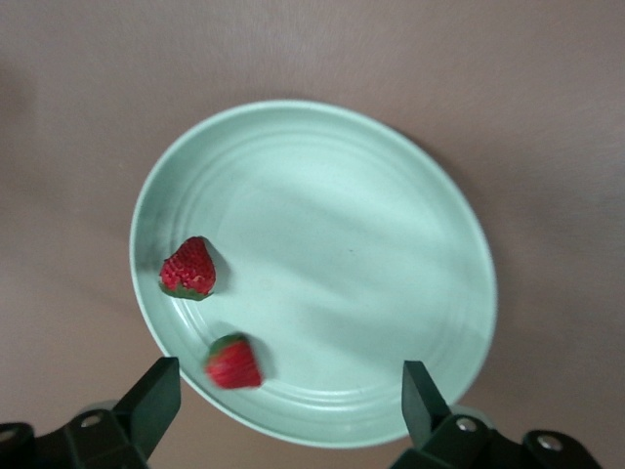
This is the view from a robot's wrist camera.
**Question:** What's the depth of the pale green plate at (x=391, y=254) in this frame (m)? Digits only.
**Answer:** 0.199

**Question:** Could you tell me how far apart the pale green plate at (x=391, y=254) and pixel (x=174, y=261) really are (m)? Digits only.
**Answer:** 0.122

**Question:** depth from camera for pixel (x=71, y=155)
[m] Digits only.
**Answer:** 0.238

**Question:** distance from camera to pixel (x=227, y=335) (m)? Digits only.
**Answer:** 0.245

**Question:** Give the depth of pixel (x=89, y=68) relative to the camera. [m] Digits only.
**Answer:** 0.215

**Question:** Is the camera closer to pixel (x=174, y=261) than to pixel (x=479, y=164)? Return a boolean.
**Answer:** False

